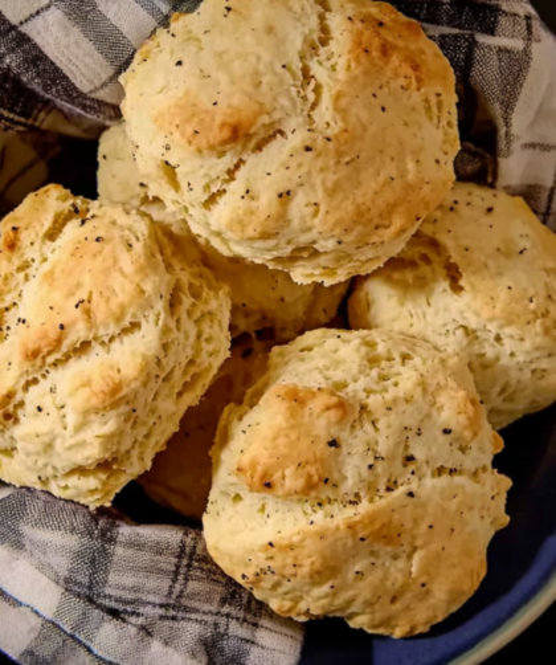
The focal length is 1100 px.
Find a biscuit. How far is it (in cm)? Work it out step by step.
Pixel: (358, 484)
Endpoints: (355, 627), (363, 333)
Apparent size = sqrt((363 - 355)^2 + (627 - 333)^2) = 294 px
Real size: about 6.8 cm
Distance from the camera = focal length * real size / apparent size = 1100 * 6.8 / 294 = 25.4 cm
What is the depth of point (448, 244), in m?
0.277
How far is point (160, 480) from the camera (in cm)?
29.1
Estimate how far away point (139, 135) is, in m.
0.251
